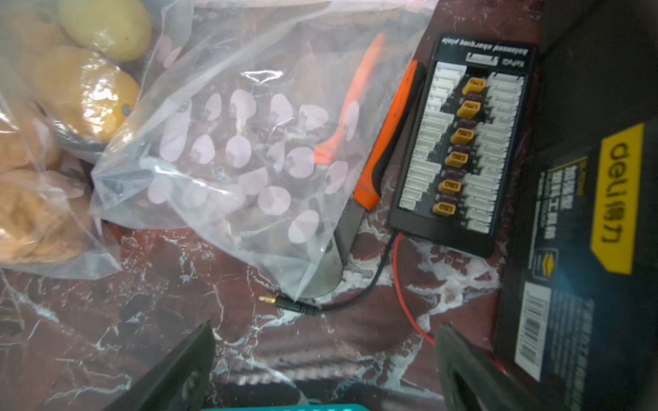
Looking from the camera, how much further away is pixel (x=230, y=280) than the black charging board @ (x=462, y=142)? Seen from the camera, pixel (x=230, y=280) lies further off than the black charging board @ (x=462, y=142) by about 3.6 cm.
Depth estimate for the orange-handled knife @ (x=384, y=142), please. The range from the camera to the orange-handled knife @ (x=384, y=142) is 16.9 cm.
Let me know the depth of pixel (x=371, y=366). The distance from the camera to pixel (x=371, y=366) is 16.8 cm.
How far off is pixel (x=450, y=19) from whoever took this picture? From where the picture was taken, pixel (x=450, y=19) is about 19.2 cm away.
For the log: distance between the black charging board @ (x=462, y=142) and pixel (x=129, y=314)? Measured in 3D, the distance from the black charging board @ (x=462, y=142) to pixel (x=129, y=314) is 31.0 cm.
What is the true 3D distance from the orange-handled knife @ (x=384, y=142) to pixel (x=413, y=355)? Straight-line distance, the orange-handled knife @ (x=384, y=142) to pixel (x=413, y=355): 14.4 cm.
